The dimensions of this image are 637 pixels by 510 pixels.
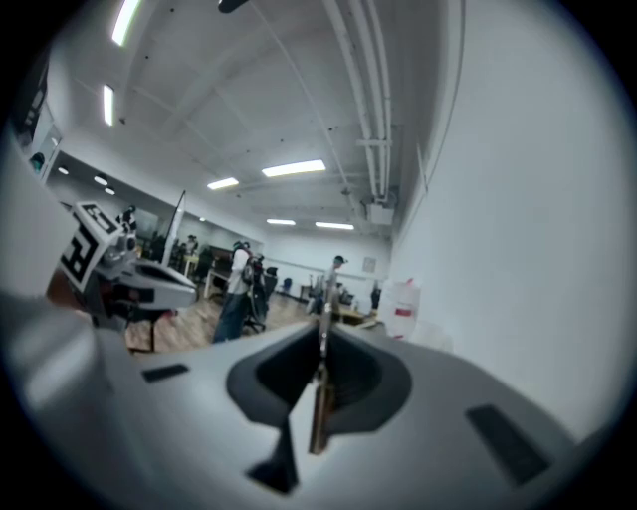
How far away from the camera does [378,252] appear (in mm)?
5307

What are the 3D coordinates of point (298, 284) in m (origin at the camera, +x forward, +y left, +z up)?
(5.936, 1.060, -1.361)

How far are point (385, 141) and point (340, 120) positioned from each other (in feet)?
3.724

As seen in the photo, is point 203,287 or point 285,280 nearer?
point 203,287

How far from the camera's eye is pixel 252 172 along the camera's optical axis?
145.22 inches

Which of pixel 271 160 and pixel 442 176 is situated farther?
pixel 271 160

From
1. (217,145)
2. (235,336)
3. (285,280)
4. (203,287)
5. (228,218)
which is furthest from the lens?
(285,280)

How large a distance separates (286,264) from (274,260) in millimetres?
672

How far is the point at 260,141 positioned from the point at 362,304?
3.801 metres

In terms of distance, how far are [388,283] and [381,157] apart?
151.3cm

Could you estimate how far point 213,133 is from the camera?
7.682ft

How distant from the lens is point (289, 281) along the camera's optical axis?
5991mm

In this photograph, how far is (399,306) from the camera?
3.410 feet

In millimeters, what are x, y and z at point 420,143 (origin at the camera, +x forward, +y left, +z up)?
(1261, -1069, 1189)

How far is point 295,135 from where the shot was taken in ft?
7.858

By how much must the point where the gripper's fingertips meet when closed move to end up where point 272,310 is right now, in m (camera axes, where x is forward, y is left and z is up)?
(3.870, 1.483, -1.649)

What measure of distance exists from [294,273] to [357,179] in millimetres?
4353

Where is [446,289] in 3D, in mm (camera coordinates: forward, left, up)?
(585, -589, -184)

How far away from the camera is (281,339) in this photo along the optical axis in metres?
0.074

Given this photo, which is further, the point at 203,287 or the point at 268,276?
the point at 203,287

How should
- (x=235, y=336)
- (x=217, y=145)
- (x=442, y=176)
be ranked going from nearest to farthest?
1. (x=442, y=176)
2. (x=235, y=336)
3. (x=217, y=145)

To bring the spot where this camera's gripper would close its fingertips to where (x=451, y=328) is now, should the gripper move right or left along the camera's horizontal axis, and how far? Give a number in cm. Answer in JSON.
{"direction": "right", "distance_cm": 52.2}

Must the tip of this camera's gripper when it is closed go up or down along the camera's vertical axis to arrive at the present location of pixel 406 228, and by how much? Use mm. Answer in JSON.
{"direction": "up", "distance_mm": 413}

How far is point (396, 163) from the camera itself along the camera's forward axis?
245.0cm

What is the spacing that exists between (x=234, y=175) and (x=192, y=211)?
6.041 ft

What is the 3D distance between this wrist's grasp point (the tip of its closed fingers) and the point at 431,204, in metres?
1.280

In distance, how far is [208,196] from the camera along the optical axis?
4.269 meters
